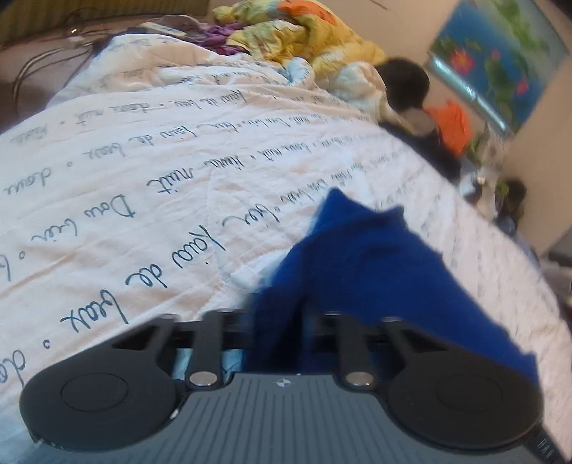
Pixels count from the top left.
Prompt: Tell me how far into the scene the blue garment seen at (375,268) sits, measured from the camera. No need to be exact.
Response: 22 cm

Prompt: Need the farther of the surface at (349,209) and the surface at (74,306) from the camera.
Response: The surface at (349,209)

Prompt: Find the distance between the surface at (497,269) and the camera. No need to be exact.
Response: 43 cm

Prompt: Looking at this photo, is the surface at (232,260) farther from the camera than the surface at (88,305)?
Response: Yes

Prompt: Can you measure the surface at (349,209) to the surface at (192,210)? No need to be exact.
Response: 15 cm

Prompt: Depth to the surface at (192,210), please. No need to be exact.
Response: 20 cm

